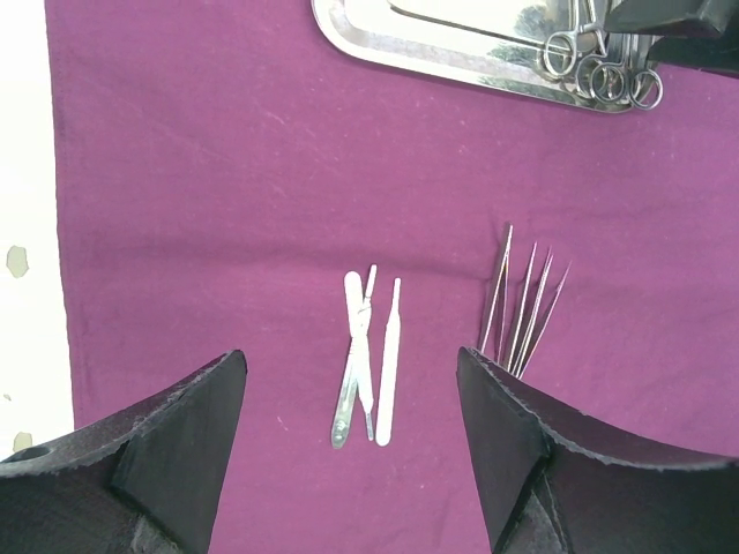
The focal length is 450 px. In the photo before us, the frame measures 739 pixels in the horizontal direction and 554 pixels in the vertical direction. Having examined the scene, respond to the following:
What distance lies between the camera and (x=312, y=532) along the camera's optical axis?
0.33m

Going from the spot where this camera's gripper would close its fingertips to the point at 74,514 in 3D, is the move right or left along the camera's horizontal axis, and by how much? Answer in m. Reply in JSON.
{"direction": "left", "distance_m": 0.034}

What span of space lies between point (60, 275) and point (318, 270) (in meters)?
0.16

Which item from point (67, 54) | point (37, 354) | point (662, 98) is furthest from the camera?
point (662, 98)

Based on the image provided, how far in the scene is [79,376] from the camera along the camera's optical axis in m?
0.28

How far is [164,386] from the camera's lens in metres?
0.30

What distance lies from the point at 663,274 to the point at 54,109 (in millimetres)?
439

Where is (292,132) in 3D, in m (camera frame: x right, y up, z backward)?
(-0.054, 0.095, -0.287)

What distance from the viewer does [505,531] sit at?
0.10 metres

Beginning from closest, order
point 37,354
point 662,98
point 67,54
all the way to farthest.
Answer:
point 67,54 → point 37,354 → point 662,98

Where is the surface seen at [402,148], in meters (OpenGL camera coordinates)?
(0.017, 0.089, -0.302)

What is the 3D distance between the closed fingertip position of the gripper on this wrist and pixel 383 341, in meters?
0.17

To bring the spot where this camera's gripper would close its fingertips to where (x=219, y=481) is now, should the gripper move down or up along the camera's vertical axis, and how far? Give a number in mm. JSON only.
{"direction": "down", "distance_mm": 30}

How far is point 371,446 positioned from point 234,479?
0.10 m

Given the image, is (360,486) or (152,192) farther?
(360,486)

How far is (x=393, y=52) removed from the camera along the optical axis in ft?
0.95

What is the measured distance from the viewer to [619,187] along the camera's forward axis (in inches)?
13.28

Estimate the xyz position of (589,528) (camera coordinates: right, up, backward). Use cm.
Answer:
(3.0, -3.5, -6.3)

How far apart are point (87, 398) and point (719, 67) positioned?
1.463 ft

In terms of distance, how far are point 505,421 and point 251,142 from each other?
0.802ft

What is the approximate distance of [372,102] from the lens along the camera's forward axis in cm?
29.4

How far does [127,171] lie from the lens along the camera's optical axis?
0.27 m

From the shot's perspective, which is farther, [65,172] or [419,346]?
[419,346]

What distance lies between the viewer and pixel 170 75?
0.881 feet

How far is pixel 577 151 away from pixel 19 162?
1.193 ft

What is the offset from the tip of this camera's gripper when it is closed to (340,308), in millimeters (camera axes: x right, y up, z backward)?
(-17, 5, -162)
